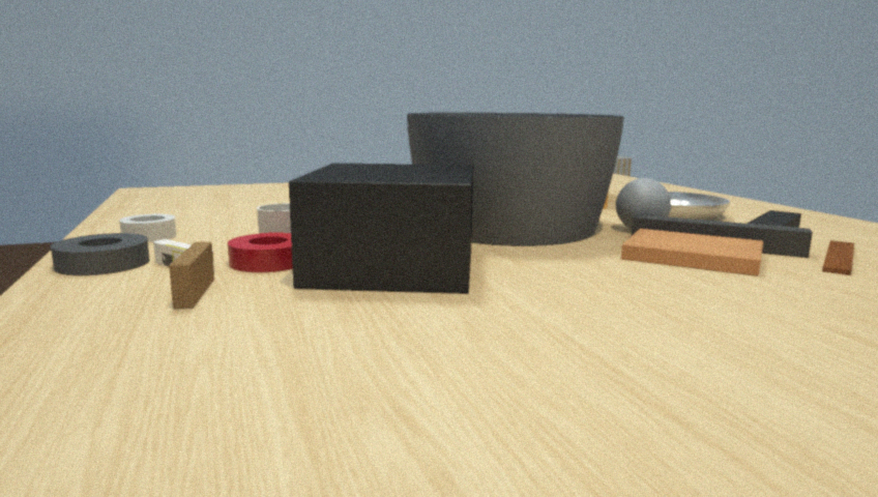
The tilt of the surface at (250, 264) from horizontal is 90°.
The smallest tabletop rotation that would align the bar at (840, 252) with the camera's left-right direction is 56°.
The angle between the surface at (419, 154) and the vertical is 9°.
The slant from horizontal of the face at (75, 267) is 90°.
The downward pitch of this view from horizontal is 13°.
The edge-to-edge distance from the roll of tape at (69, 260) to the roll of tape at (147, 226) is 1.7 inches.
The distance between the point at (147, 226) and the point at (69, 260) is 4.6 inches.
